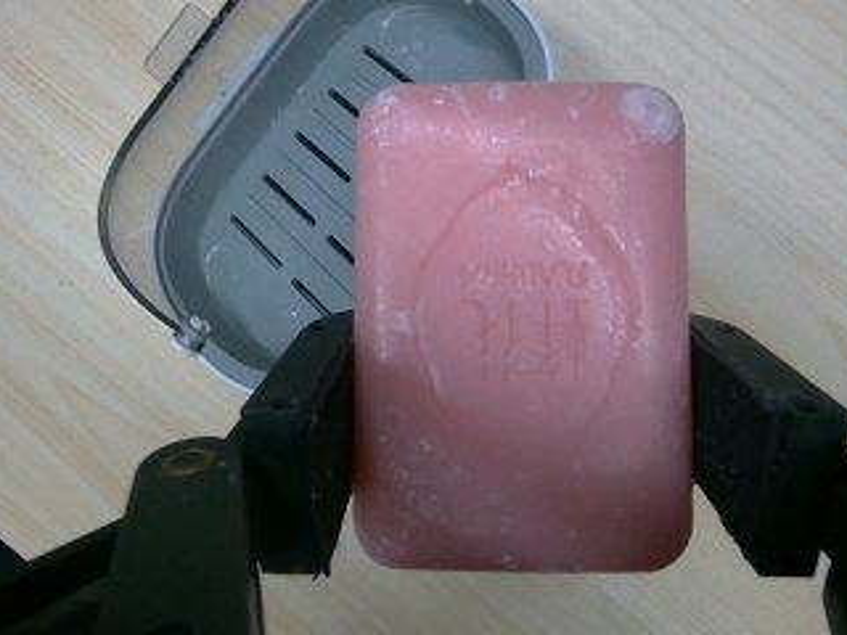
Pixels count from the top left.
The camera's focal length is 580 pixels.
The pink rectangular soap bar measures 48 millimetres across.
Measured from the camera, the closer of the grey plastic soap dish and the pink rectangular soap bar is the pink rectangular soap bar.
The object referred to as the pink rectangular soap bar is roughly 71 millimetres long.
